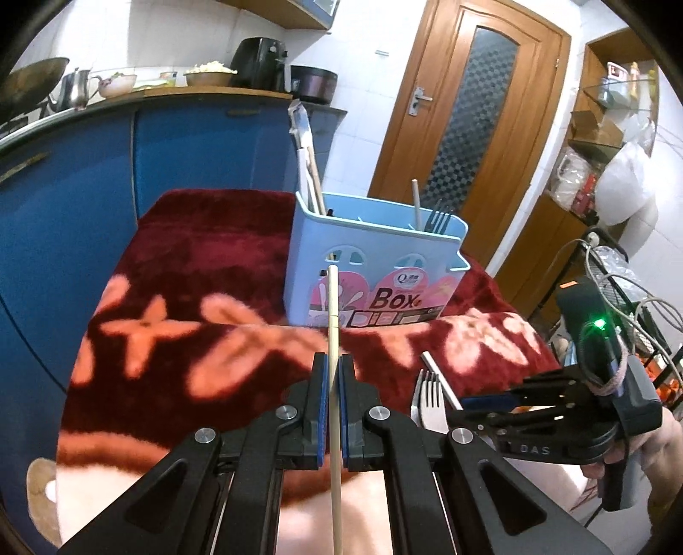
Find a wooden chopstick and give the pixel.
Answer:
(333, 307)

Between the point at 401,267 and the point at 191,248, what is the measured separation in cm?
24.3

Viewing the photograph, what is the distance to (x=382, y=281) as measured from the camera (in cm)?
22.8

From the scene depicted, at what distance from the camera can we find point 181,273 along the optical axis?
0.829 ft

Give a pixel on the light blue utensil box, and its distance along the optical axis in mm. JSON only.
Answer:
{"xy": [375, 273], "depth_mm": 220}

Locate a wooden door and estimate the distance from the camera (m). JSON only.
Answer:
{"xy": [469, 128], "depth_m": 1.090}

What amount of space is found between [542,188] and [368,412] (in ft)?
5.107

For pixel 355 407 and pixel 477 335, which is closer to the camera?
pixel 355 407

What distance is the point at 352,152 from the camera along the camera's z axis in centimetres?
138.4

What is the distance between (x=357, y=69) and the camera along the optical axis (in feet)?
3.532

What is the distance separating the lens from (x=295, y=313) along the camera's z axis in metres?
0.242

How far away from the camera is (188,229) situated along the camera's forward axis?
314mm

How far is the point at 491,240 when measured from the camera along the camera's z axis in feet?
4.500

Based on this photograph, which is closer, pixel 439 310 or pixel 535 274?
pixel 439 310

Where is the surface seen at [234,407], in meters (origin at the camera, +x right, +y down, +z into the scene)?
(-0.072, 0.081, 0.164)

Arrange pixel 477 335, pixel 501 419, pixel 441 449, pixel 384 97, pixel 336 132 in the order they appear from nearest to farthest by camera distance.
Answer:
1. pixel 441 449
2. pixel 501 419
3. pixel 477 335
4. pixel 384 97
5. pixel 336 132

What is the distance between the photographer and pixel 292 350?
0.214 metres

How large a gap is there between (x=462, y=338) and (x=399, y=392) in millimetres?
124

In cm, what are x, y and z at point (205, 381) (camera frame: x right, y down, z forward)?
(-9.6, 6.6, 17.2)

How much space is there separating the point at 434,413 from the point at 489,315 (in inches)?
7.79
